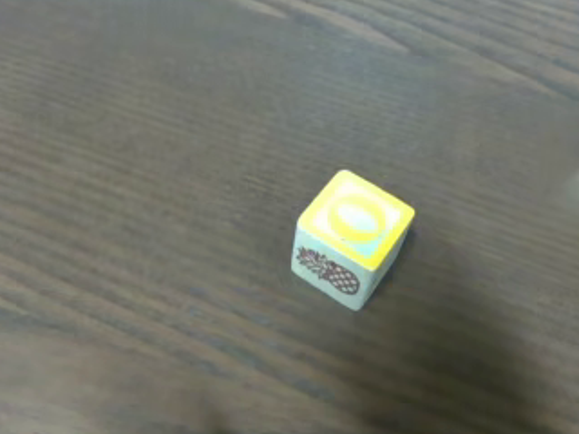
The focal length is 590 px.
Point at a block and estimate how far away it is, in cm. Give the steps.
Location: (355, 219)
Edge pixels: (315, 286), (380, 188)
Apparent span = √((380 − 315)² + (286 − 188)²) = 118 px
Physical span ≈ 4.0 cm
Depth = focal length × physical span / apparent span = 590 × 4.0 / 118 = 20.0 cm
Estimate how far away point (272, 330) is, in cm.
20.2
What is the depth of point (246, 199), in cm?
22.9
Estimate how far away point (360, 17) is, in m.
0.293
